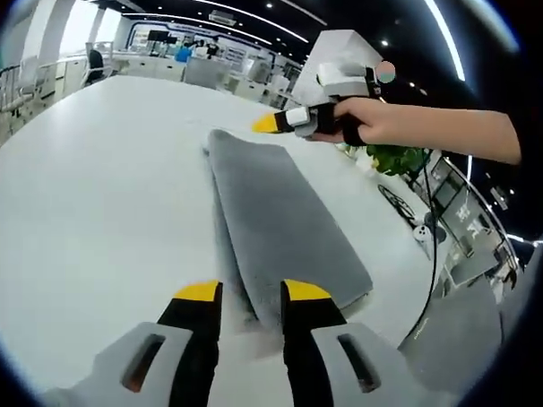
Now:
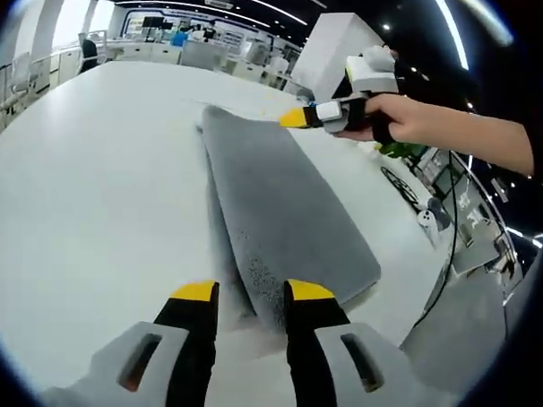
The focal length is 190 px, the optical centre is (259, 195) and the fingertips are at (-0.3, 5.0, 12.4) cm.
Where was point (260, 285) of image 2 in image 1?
[262, 294]
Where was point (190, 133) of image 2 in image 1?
[196, 154]
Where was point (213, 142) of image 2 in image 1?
[219, 164]
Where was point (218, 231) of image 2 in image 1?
[223, 246]
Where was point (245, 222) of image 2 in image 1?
[248, 239]
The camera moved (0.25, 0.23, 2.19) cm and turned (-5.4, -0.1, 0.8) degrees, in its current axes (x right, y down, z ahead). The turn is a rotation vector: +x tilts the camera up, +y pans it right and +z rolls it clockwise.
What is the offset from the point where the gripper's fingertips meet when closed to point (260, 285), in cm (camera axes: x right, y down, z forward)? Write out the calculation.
In image 1: (262, 294)
Lens distortion: too large to triangulate
Estimated depth ≈ 13.2 cm
Right of the camera ≈ 0.1 cm
Down from the camera ≈ 6.8 cm
From the fingertips = (right, down, depth) - fingertips = (0.1, 6.8, 13.2) - (-0.3, 5.0, 12.4) = (0.4, 1.8, 0.8) cm
Between the fingers? maybe
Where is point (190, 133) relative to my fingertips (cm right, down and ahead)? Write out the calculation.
In image 1: (196, 154)
Lens distortion: small
Without the rotation = (196, 154) rotated by (5.4, 0.1, -0.8) degrees = (194, 136)
Disparity in x = 194 - 190 = 4 px, too small to triangulate
Estimated depth ≈ 27.8 cm
Right of the camera ≈ -11.1 cm
Down from the camera ≈ -10.0 cm
From the fingertips = (right, down, depth) - fingertips = (-11.1, -10.0, 27.8) - (-0.3, 5.0, 12.4) = (-10.8, -15.0, 15.4) cm
Between the fingers? no
